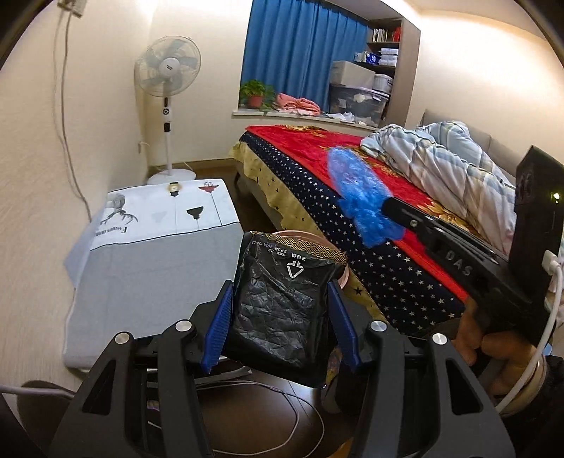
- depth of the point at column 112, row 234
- 499 mm
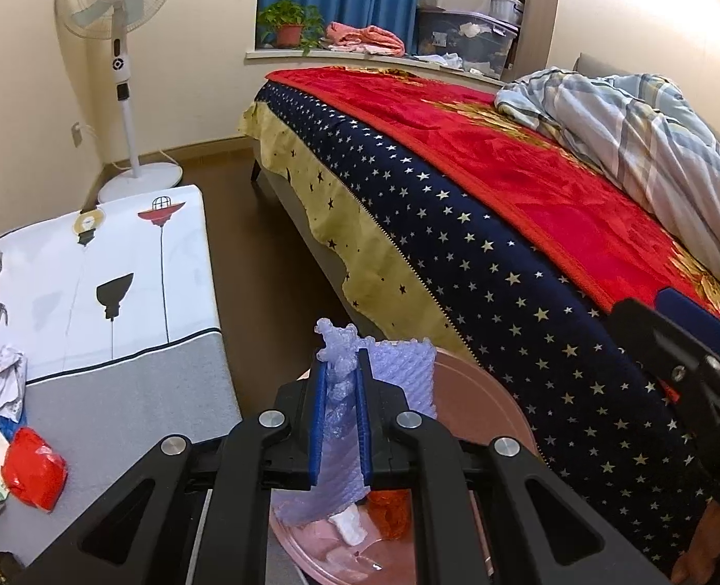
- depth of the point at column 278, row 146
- 705 mm
